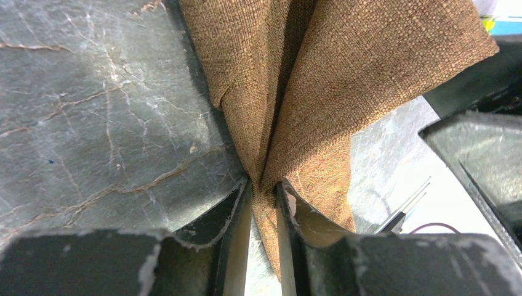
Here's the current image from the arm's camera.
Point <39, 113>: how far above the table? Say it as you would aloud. zero centimetres
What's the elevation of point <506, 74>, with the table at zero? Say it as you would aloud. nine centimetres
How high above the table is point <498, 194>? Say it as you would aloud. ten centimetres
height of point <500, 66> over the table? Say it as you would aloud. eight centimetres
